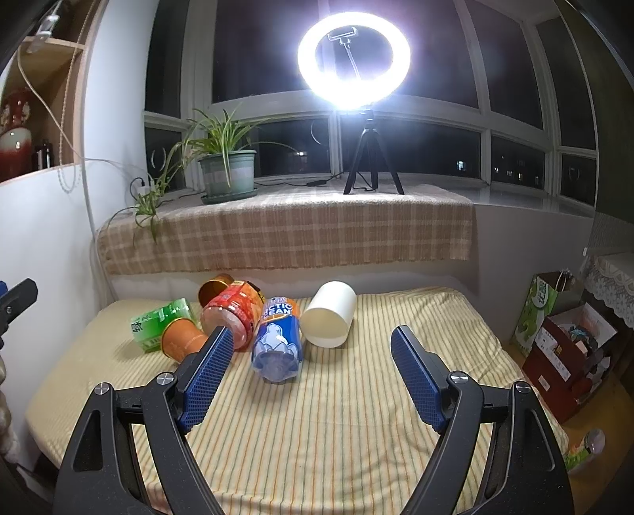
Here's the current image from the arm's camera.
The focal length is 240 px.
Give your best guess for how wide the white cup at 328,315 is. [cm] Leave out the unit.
6.9
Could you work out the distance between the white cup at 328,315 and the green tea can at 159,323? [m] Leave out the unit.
0.276
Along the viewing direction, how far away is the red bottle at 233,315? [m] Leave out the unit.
0.325
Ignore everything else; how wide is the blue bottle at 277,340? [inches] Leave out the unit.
2.3
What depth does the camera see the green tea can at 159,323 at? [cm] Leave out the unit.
33.7
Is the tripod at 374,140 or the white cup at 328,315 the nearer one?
white cup
